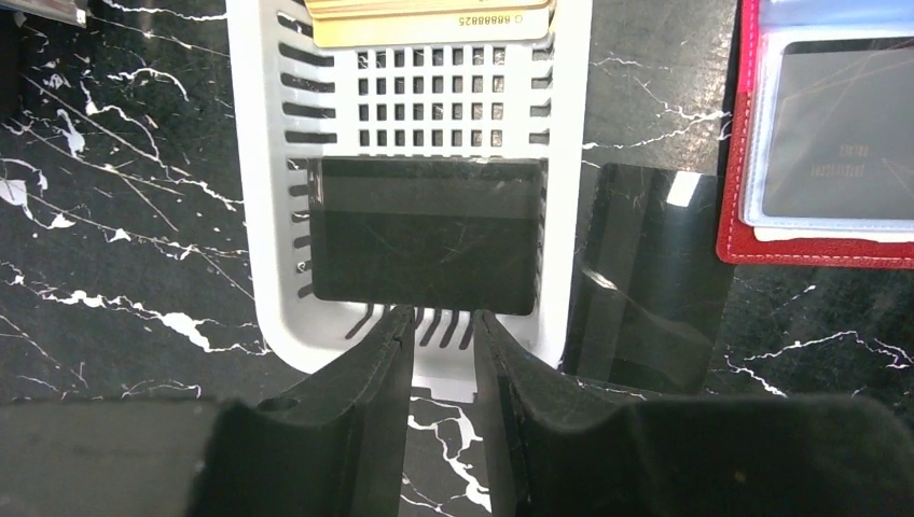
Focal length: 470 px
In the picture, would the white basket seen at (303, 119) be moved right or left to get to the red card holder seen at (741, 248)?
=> right
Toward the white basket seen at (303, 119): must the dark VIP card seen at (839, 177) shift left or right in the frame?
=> left
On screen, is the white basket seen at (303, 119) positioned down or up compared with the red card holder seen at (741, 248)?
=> up
